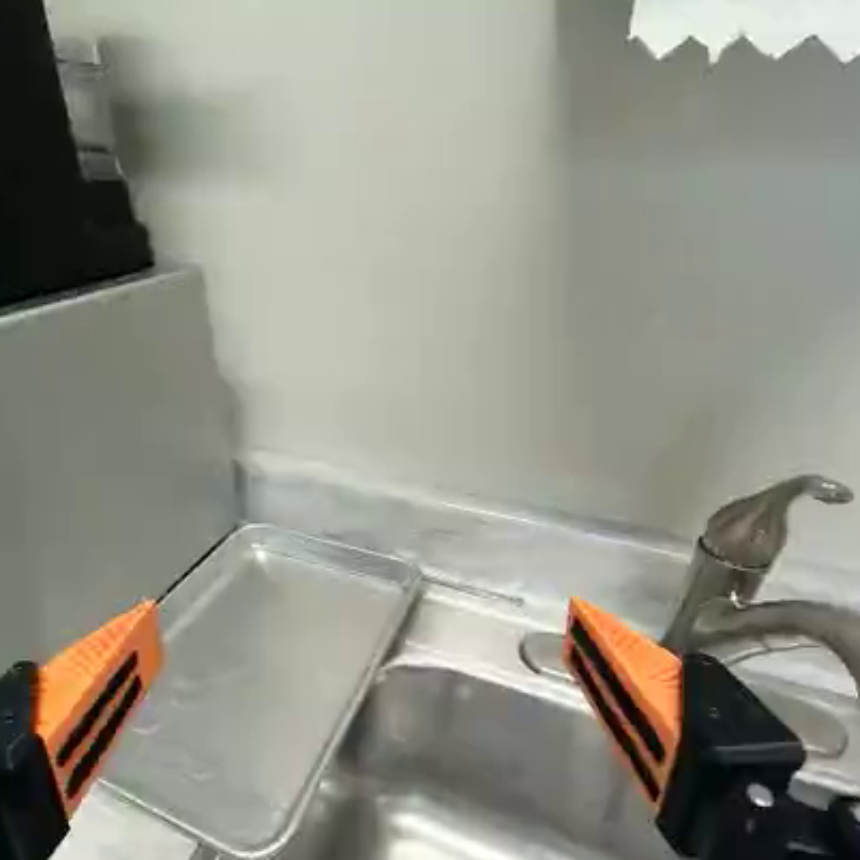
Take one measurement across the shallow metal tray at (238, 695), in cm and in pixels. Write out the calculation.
True size ≈ 31.9 cm
Edge pixels: (173, 822), (319, 540)
Size in the image = √((319 − 173)² + (822 − 540)²) = 318 px
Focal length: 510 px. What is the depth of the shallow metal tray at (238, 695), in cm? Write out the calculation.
Distance from the camera = focal length × true size / size in the image = 510 × 31.9 / 318 = 51.2 cm
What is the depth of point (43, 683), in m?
0.13
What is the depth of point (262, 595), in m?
0.57
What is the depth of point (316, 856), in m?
0.42
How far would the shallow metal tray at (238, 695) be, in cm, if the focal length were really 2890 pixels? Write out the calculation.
Distance from the camera = focal length × true size / size in the image = 2890 × 31.9 / 318 = 289.9 cm
